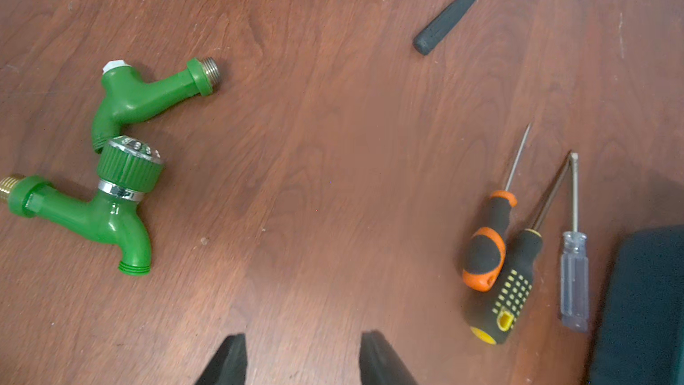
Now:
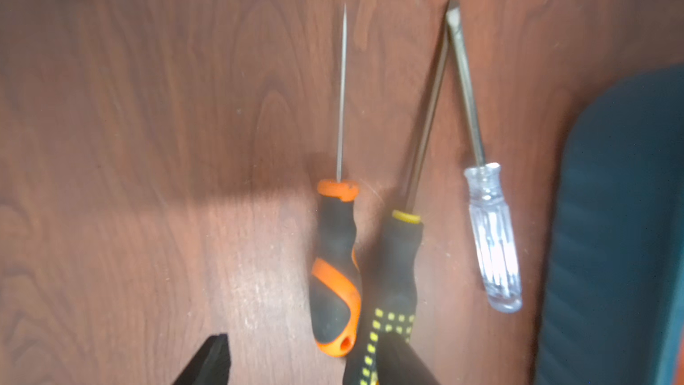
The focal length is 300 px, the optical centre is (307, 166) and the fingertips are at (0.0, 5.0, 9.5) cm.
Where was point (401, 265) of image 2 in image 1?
[530, 254]
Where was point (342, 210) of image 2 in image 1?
[506, 208]
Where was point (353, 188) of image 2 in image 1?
[515, 199]
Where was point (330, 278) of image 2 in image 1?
[493, 236]
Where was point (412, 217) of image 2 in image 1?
[538, 234]
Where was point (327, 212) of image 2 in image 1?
[496, 206]
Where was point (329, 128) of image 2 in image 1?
[502, 171]
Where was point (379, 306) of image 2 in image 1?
[515, 268]
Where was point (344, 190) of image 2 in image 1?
[512, 197]
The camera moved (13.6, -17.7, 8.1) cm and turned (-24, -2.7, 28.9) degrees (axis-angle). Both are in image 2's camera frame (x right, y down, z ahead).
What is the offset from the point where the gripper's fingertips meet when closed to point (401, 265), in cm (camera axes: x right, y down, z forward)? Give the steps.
In image 1: (530, 254)
Lens distortion: small
Corrected for the turn = (530, 254) rotated by (24, 2.7, -28.9) degrees = (547, -1)
Disparity in y = -1 − 265 = -266 px
Pixels from centre = -1 − 166 = -167 px
Depth = (focal length × move down − pixels from centre × move ahead) / disparity = (300 × (-17.7) − (-167) × 8.1) / (-266) = (-5310 − (-1352.7)) / (-266) = -3957.3 / (-266) = 14.9 cm
Right of the camera ≈ 4.7 cm
Down from the camera ≈ 4.6 cm
Offset = (right, down, depth) − fingertips = (4.7, 4.6, 14.9) − (0.0, 5.0, 9.5) = (4.7, -0.4, 5.4) cm
If I closed now, would that point be between the fingertips? no
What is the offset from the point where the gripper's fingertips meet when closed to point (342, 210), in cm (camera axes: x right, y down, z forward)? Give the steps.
In image 1: (506, 208)
Lens distortion: small
Corrected for the turn = (506, 208) rotated by (24, 2.7, -28.9) degrees = (510, -39)
Disparity in y = -39 − 210 = -249 px
Pixels from centre = -39 − 166 = -205 px
Depth = (focal length × move down − pixels from centre × move ahead) / disparity = (300 × (-17.7) − (-205) × 8.1) / (-249) = (-5310 − (-1660.5)) / (-249) = -3649.5 / (-249) = 14.7 cm
Right of the camera ≈ 1.7 cm
Down from the camera ≈ 2.0 cm
Offset = (right, down, depth) − fingertips = (1.7, 2.0, 14.7) − (0.0, 5.0, 9.5) = (1.7, -3.0, 5.2) cm
If I closed now, would that point be between the fingertips? no
